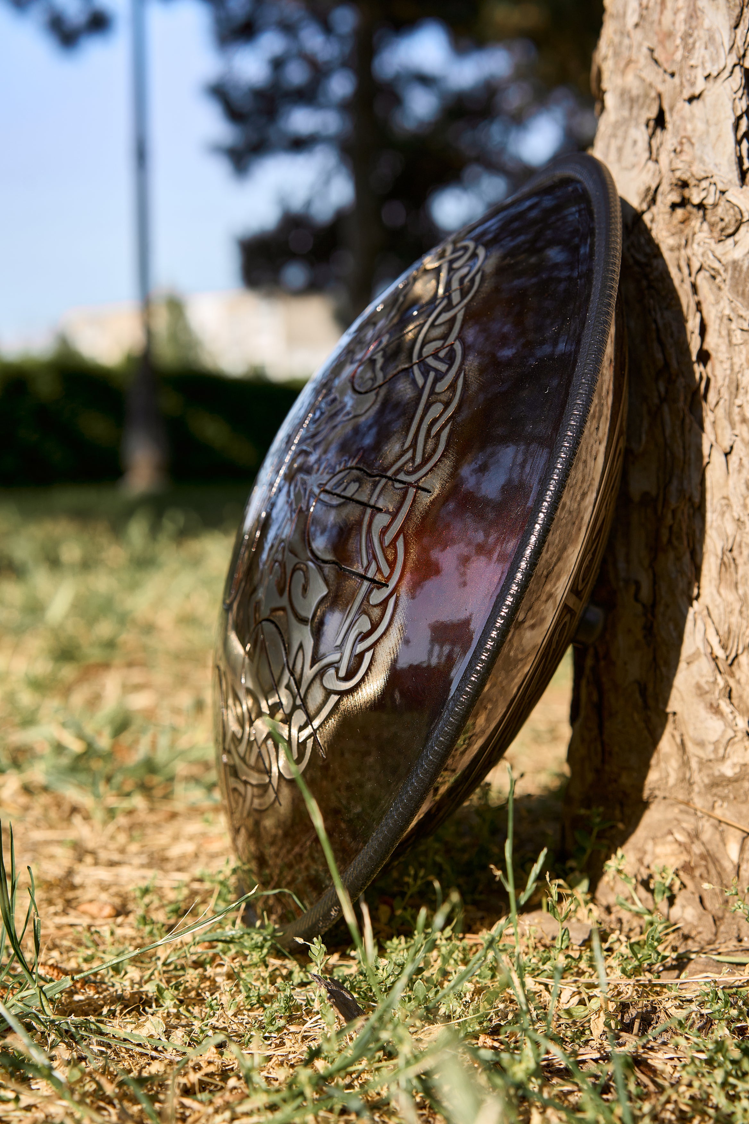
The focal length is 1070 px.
Input: Depth of the drum rim from the viewer in cm? No need to be exact. Answer in JSON.
Output: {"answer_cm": 63}
Input: Depth of the handpan drum located at (424, 539) from the viewer in cm? No need to be exact. Answer in JSON.
Output: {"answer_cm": 66}
Input: Depth of the surface at (399, 777) from the viewer in cm? No need to be exact. Answer in JSON.
Output: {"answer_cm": 65}
Input: Depth of the surface at (585, 399) from the viewer in cm? No need to be exact. Answer in JSON.
Output: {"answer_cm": 64}
